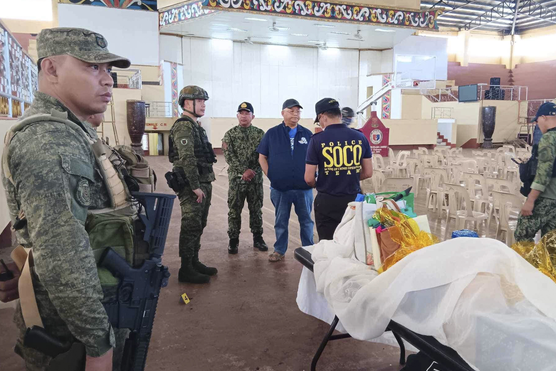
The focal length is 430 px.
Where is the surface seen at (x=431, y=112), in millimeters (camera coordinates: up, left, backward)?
(3836, -8083, -22554)

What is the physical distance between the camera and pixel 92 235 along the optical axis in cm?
126

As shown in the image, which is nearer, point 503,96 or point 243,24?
point 243,24

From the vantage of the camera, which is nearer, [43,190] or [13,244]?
[43,190]

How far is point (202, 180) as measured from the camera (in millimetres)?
3903

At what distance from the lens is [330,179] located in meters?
3.48

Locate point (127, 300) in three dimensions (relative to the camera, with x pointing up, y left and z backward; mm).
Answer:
(-356, 464, -1343)

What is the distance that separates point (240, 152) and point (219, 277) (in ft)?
4.65

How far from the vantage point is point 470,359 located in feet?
4.55

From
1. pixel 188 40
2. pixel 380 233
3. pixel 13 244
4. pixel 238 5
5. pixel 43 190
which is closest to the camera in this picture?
pixel 43 190

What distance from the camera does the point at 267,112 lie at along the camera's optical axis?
22.1 m

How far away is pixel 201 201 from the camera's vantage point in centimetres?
382

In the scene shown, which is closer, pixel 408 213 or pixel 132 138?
pixel 408 213

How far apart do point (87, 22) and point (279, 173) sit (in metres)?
17.9

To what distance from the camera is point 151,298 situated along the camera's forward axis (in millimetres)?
1390

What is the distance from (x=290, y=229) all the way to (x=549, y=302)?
178 inches

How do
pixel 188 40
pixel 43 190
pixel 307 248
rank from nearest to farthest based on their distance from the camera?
1. pixel 43 190
2. pixel 307 248
3. pixel 188 40

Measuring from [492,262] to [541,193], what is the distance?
266cm

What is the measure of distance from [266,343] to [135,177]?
5.87ft

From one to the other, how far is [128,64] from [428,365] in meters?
1.82

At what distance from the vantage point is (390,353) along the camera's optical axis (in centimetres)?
272

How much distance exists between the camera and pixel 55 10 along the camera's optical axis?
19.4 metres

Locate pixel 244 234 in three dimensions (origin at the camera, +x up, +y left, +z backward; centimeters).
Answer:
(-64, 43, -560)
